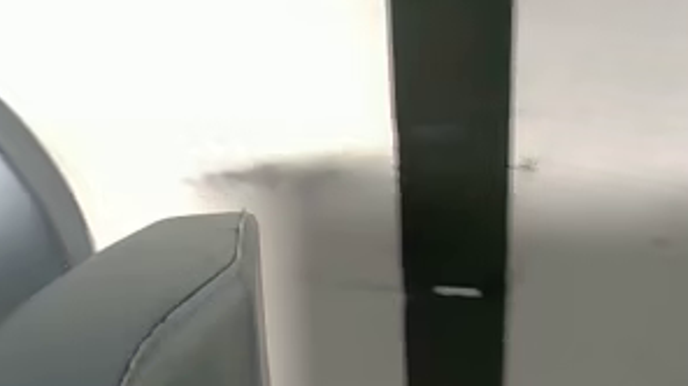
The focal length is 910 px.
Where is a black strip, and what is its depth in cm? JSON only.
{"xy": [452, 166], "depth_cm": 16.1}
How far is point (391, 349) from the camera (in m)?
0.187
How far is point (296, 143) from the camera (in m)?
0.166
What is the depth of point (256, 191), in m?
0.174
